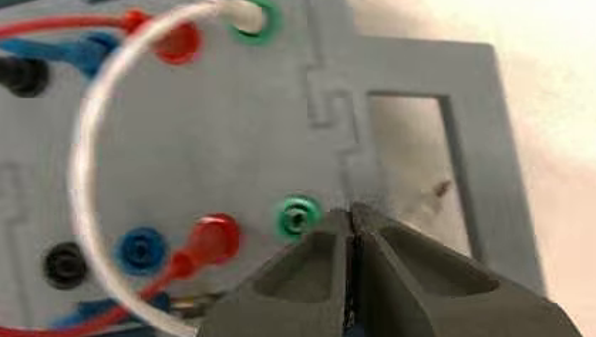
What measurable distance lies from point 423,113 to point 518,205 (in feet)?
0.282

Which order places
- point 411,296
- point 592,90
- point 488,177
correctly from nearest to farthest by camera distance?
point 411,296 < point 488,177 < point 592,90

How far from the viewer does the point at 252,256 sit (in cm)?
17.2

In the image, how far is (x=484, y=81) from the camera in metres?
0.165

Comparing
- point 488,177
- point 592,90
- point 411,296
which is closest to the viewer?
point 411,296

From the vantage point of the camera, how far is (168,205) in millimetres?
175

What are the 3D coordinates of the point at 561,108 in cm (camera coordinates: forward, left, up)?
(24.2, -10.7, 2.4)

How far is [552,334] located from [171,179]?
0.393 ft

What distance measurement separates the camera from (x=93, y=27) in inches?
6.87

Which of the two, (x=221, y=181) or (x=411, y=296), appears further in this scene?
(x=221, y=181)

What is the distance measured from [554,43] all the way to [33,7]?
0.634 ft

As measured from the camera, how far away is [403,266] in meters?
0.102

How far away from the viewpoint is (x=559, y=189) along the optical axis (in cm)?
24.6

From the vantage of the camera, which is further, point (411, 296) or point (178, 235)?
point (178, 235)

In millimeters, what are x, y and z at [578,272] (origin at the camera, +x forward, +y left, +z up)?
(248, -115, -42)

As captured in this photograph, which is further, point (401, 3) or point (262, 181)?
point (401, 3)

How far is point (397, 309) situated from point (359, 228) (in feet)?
0.086

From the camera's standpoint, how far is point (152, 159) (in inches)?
6.91

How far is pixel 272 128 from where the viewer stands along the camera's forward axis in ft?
0.559

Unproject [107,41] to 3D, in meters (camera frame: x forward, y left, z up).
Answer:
(0.172, 0.054, 0.036)

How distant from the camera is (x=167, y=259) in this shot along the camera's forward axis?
17.3cm

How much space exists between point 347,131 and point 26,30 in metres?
0.097

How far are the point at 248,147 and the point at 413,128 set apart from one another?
9.8 centimetres
